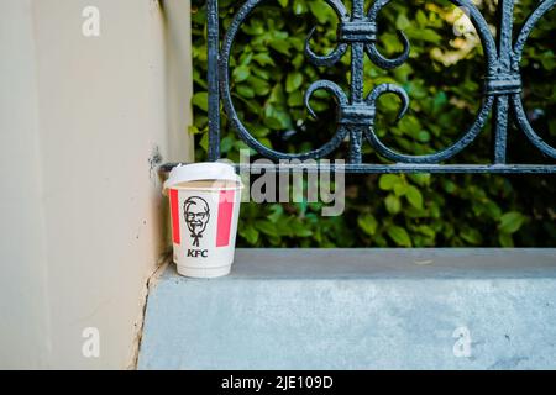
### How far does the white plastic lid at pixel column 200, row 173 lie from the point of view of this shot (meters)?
approx. 0.78 meters

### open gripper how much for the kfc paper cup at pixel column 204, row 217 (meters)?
approx. 0.07 meters

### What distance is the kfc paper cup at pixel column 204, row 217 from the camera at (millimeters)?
approx. 779 millimeters

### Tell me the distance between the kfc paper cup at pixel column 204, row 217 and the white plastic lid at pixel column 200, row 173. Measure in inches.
approx. 2 inches

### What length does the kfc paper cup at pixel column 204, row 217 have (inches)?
approx. 5 inches

